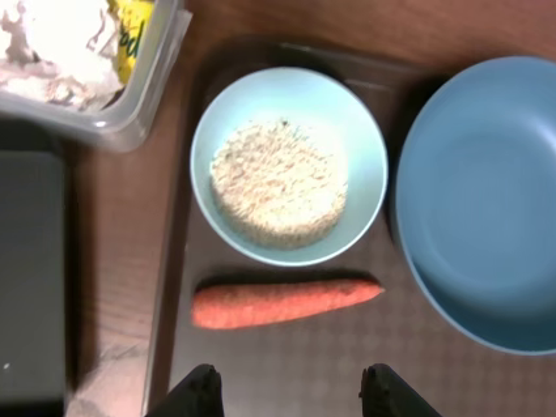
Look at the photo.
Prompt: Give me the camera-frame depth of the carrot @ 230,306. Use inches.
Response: 10.5

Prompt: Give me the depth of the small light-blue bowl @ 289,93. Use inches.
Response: 10.8

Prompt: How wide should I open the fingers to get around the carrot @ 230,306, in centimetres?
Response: 2.3

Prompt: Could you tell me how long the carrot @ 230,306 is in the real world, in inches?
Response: 4.8

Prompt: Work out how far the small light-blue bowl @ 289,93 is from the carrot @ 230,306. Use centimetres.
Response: 14.1

